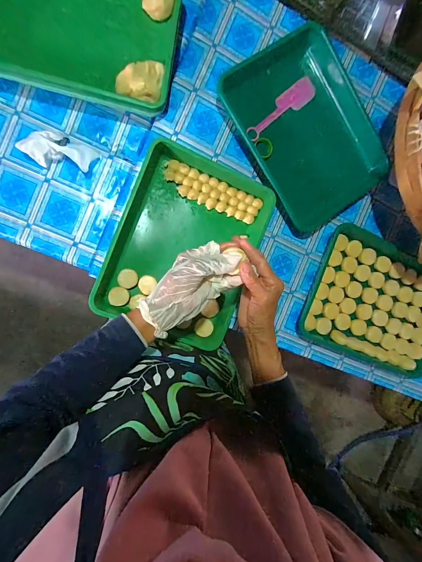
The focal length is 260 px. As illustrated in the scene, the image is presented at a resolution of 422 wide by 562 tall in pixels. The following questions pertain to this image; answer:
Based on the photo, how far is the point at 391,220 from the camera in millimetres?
630

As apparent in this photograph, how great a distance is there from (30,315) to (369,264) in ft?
4.23

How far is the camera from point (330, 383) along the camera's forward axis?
148.4 cm

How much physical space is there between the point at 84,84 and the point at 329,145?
1.757 feet

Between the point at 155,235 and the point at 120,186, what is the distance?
0.13 m

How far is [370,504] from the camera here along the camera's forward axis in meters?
1.42

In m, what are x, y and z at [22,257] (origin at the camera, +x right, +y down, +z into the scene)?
(-0.802, -0.100, 1.117)

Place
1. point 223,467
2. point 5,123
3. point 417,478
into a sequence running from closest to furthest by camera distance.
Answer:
point 223,467 < point 5,123 < point 417,478

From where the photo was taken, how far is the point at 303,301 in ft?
2.00

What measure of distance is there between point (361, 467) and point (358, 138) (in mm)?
1715

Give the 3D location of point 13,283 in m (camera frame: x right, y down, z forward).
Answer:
(-0.849, 0.013, 1.130)

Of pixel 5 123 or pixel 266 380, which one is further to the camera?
pixel 5 123

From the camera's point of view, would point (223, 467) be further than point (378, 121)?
No

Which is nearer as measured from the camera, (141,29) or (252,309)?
(252,309)

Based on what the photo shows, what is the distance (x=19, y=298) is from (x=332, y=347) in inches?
48.63

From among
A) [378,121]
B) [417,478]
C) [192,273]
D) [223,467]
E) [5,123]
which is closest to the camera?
[223,467]

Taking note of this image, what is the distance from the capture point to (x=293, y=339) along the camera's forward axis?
610 millimetres

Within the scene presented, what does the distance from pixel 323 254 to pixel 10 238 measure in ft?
2.21

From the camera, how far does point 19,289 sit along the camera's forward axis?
1133 millimetres

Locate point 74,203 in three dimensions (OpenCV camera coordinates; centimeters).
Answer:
(-28.5, -16.2, 54.9)

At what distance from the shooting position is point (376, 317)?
63.5 centimetres

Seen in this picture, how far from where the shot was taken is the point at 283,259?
0.60 m

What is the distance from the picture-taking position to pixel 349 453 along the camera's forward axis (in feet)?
4.94
